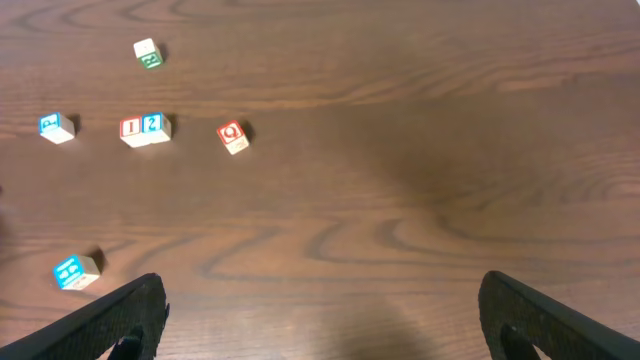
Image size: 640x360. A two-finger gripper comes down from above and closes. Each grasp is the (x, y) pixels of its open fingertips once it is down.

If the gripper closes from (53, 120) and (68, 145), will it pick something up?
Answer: Yes

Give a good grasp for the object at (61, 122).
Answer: [[53, 150], [76, 114]]

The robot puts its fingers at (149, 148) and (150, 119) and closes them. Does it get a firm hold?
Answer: Yes

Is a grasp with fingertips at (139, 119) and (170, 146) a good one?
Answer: Yes

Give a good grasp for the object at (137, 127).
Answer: [[168, 146], [170, 115]]

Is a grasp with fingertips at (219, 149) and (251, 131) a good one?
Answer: Yes

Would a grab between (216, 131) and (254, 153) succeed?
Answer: Yes

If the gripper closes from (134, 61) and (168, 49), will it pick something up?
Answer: Yes

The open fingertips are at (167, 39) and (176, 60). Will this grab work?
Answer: No

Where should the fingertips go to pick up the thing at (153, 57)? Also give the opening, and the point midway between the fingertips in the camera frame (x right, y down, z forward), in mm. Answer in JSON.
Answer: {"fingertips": [[136, 63], [167, 52]], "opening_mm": 53, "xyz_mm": [-273, -200, 533]}

